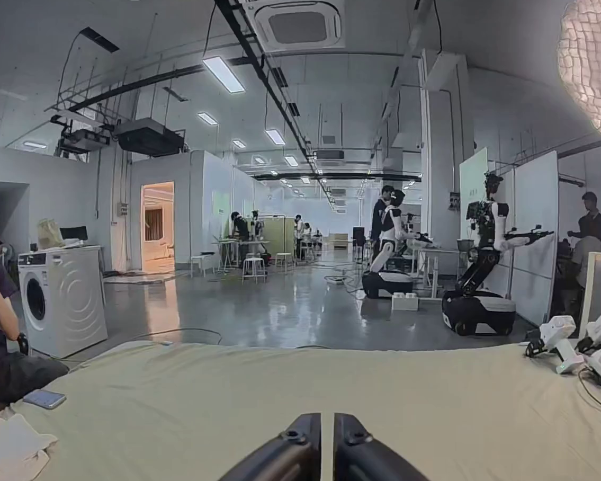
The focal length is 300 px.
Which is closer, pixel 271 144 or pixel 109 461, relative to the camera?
pixel 109 461

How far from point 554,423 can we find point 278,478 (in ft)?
2.456

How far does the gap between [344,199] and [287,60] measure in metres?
3.516

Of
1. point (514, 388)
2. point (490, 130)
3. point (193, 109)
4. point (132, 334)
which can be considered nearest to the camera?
point (514, 388)

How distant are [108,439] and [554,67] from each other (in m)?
7.818

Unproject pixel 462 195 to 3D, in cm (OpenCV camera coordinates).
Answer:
(244.7, -76.4, 415.7)

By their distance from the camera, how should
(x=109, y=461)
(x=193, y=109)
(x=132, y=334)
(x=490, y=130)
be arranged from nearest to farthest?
(x=109, y=461), (x=132, y=334), (x=490, y=130), (x=193, y=109)

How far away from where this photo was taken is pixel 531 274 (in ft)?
8.129

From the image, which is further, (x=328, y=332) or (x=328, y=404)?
(x=328, y=332)

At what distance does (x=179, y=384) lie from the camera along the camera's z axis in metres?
0.721

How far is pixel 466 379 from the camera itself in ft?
2.309

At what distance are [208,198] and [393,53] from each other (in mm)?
5124

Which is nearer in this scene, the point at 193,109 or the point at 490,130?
the point at 490,130

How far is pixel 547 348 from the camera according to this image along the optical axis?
0.746m

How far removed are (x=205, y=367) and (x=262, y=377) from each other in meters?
0.198

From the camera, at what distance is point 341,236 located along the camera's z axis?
6.654 metres

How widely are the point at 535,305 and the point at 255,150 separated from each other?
23.578 feet

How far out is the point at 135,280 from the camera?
5530 millimetres

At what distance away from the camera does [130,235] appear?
677.9 centimetres

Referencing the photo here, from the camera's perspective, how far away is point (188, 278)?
576.5cm

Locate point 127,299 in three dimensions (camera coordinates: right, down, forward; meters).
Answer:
(-2.653, 0.793, 4.058)

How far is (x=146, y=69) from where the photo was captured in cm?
517.8

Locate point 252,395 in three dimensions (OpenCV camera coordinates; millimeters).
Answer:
(-127, 381, 675)
